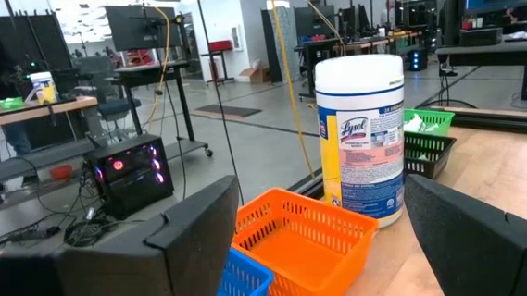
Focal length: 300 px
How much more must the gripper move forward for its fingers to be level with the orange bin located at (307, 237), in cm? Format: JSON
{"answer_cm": 21.2}
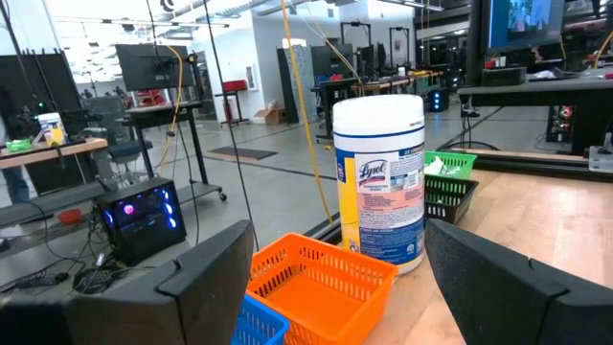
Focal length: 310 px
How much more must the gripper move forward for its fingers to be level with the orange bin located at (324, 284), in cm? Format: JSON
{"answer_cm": 21.2}
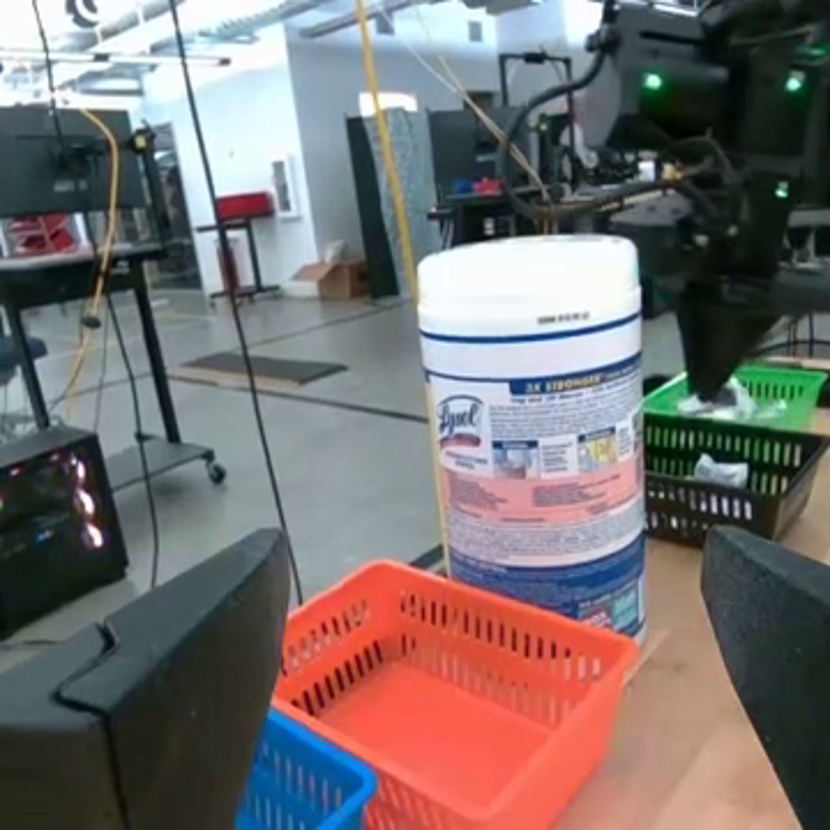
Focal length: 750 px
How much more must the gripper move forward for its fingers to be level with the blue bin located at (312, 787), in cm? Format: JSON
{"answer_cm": 11.4}
